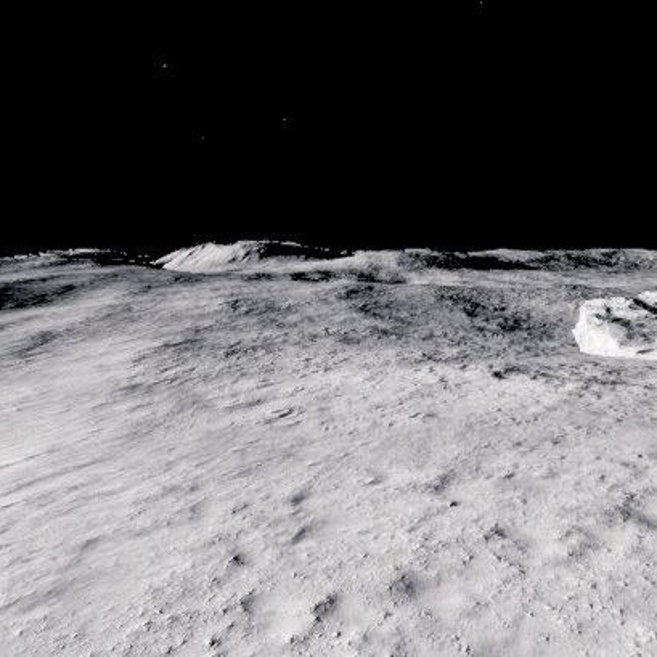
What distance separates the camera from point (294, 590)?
23.8 feet

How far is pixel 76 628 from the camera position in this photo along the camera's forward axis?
6575 millimetres

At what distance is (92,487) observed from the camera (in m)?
12.9

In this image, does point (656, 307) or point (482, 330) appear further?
point (482, 330)

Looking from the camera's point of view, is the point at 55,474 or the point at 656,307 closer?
the point at 55,474

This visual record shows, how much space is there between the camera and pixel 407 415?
1890 centimetres

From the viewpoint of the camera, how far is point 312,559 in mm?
8125

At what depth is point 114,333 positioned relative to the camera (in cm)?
6158

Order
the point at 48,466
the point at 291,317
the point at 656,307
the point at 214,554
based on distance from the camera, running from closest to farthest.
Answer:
the point at 214,554
the point at 48,466
the point at 656,307
the point at 291,317

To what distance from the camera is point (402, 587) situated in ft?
23.6

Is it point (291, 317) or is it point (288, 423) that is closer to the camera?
point (288, 423)

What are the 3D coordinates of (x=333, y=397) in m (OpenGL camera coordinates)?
(0.04, -3.19, -24.29)

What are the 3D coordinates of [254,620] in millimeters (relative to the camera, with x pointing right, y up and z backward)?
(-977, -3654, -6590)

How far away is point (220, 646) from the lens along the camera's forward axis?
20.0 feet

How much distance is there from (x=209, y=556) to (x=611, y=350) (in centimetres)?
4171

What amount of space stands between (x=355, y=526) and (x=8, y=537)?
708 centimetres

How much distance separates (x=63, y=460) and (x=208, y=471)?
6818mm

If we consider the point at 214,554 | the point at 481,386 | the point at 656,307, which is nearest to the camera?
the point at 214,554

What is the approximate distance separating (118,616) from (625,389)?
793 inches

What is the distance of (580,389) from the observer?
22.1m

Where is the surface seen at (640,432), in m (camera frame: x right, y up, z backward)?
(7.61, -2.57, -14.33)

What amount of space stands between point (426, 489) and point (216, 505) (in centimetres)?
433

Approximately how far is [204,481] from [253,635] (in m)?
6.64
